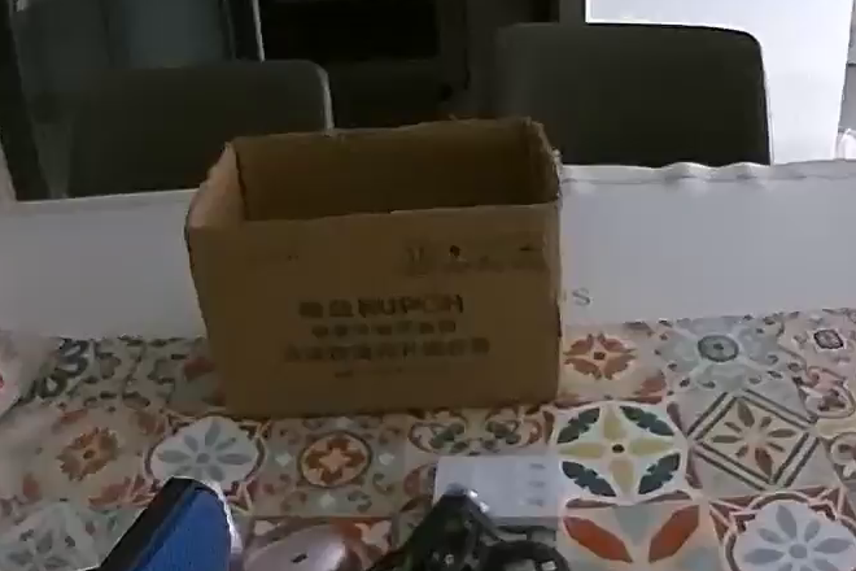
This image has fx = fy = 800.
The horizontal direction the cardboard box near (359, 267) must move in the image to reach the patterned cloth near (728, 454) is right.
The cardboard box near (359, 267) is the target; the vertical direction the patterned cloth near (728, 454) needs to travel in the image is up.
